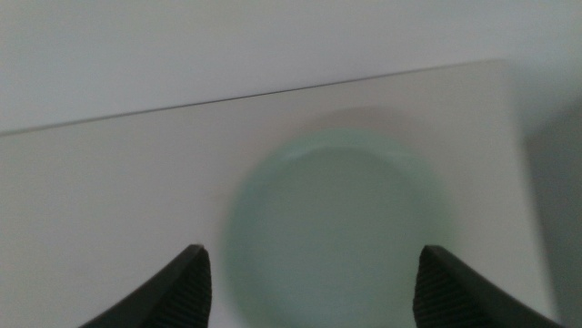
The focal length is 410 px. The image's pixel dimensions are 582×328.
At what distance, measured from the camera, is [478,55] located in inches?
15.13

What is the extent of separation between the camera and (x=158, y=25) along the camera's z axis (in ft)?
0.937

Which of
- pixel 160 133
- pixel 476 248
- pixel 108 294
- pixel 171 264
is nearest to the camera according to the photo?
pixel 171 264

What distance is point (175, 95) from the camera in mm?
387

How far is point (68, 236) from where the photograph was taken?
1.267 feet

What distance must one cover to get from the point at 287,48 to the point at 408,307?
231 mm

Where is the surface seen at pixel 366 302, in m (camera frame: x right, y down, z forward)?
(0.062, 0.114, 0.338)

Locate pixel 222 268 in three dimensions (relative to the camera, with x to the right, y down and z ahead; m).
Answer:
(-0.060, 0.092, 0.360)

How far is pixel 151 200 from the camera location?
1.266ft

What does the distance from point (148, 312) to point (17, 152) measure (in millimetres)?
420

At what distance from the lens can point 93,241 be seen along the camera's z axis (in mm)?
382

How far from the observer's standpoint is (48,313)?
1.210 feet

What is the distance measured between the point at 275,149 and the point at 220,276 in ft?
0.402

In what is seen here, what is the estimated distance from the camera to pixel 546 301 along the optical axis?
325 millimetres

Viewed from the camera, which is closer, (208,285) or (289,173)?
(208,285)

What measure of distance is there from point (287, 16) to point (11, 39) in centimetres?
18.7

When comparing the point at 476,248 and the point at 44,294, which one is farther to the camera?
the point at 44,294

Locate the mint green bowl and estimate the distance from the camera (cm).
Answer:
[336,219], 35.9 cm
